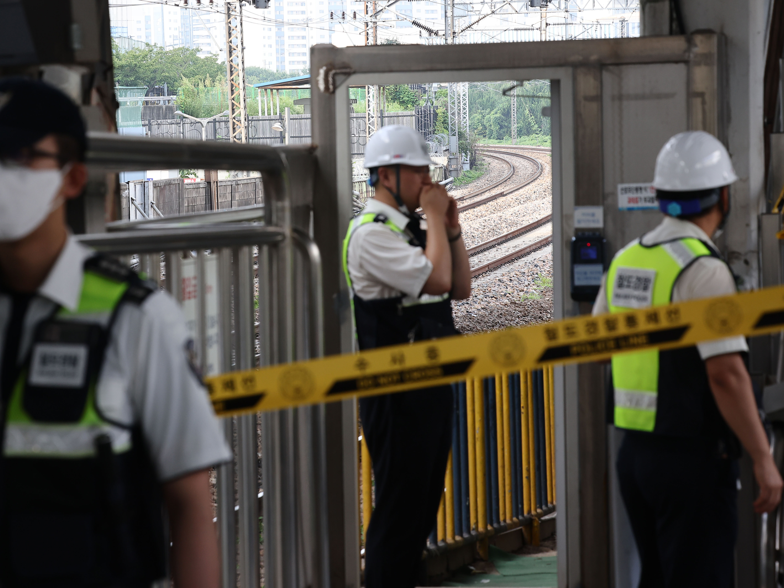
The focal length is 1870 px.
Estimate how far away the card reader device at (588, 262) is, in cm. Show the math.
Endpoints: (588, 231), (588, 301)
Real span ≈ 30.7 cm
Span in pixels = 301 - 231 = 70 px
Distance from the camera = focal length * real span / span in pixels = 1870 * 30.7 / 70 = 820.1 cm
